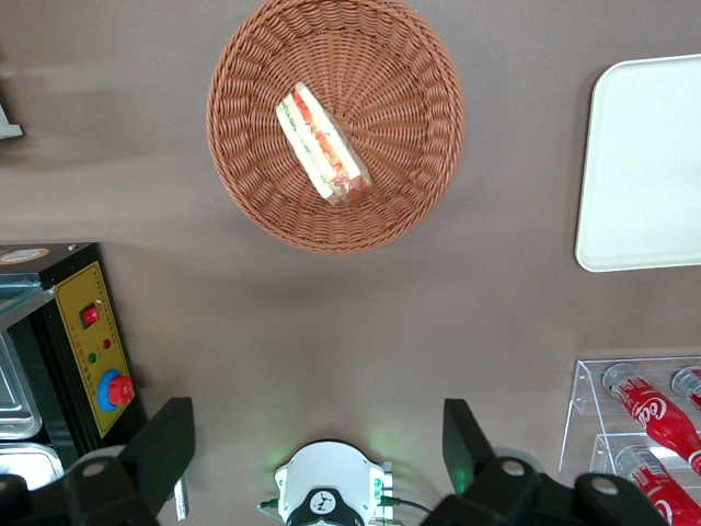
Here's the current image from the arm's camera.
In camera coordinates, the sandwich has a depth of 17.6 inches.
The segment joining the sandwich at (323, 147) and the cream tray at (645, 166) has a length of 16.4 inches.
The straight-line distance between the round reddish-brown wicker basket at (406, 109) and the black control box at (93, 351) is 20.4 inches.
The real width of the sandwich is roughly 2.2 inches.
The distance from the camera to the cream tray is 21.2 inches.
